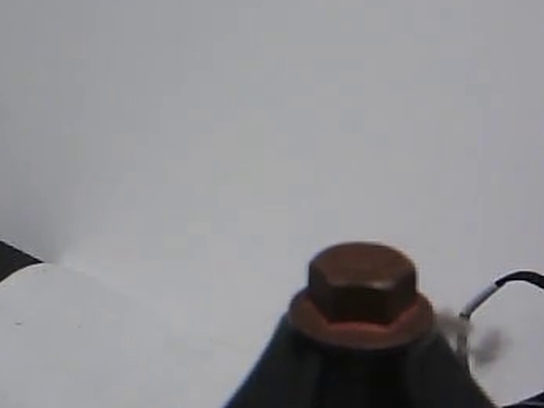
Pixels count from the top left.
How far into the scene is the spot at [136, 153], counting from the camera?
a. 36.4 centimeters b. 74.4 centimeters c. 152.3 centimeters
b
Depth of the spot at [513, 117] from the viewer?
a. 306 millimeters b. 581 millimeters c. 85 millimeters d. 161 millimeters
b
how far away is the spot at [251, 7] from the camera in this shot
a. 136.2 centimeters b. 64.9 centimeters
b
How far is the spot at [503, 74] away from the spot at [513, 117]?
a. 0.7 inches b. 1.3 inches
b
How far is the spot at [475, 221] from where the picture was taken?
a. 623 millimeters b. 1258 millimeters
a
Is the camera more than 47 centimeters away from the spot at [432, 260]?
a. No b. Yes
b
